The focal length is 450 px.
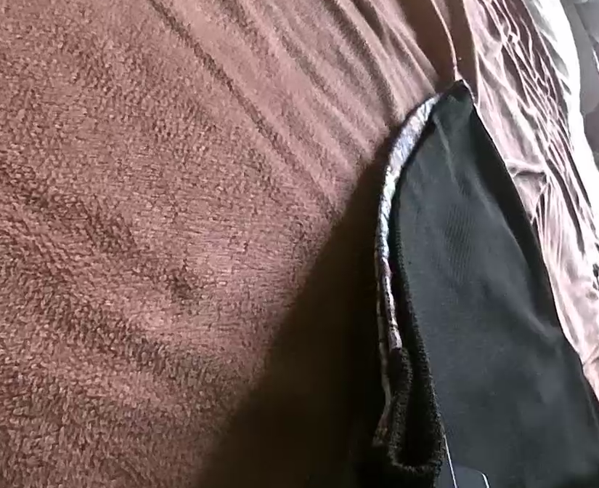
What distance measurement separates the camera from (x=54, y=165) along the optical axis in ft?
0.300

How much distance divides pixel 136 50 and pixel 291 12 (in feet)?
0.350

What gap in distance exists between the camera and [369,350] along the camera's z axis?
163mm

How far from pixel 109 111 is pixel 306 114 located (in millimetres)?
94

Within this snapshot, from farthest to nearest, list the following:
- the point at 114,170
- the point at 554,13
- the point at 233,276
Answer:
the point at 554,13, the point at 233,276, the point at 114,170

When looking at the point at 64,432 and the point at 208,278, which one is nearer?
the point at 64,432

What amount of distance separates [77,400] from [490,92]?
507 millimetres

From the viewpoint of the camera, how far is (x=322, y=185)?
6.88 inches

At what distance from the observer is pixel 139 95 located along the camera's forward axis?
0.118m

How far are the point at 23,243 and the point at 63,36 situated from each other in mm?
59

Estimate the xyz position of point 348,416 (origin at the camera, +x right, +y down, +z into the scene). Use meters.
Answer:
(0.016, 0.059, 0.144)

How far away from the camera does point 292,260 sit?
5.85 inches

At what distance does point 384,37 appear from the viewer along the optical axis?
26.9cm

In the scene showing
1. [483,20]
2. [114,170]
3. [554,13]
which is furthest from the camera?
[554,13]

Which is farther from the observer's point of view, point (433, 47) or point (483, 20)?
point (483, 20)

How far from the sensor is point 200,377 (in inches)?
4.21

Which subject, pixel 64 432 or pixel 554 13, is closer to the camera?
pixel 64 432

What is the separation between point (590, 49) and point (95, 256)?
175.8 cm

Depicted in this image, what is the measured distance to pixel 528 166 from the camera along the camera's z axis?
47.0 cm

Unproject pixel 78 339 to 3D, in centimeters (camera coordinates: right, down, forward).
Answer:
(-4.8, 1.8, 8.6)

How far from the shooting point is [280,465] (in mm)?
116

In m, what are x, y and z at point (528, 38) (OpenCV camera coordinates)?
(0.448, -0.452, 0.780)

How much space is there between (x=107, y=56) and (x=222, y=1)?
0.072 m
